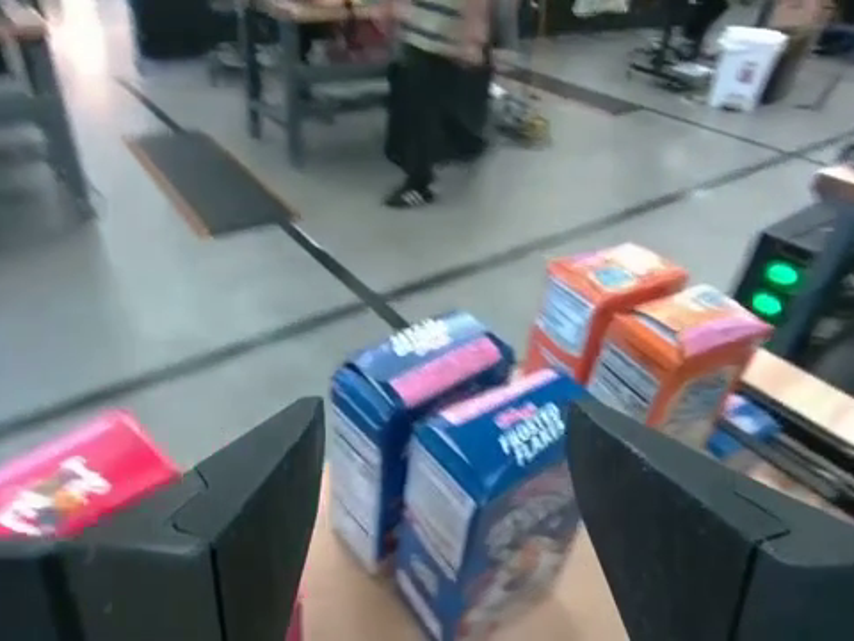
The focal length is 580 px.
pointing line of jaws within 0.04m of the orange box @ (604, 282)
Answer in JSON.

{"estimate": false}

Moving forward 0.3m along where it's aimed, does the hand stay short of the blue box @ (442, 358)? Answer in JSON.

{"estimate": false}

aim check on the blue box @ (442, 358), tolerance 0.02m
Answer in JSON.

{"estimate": false}

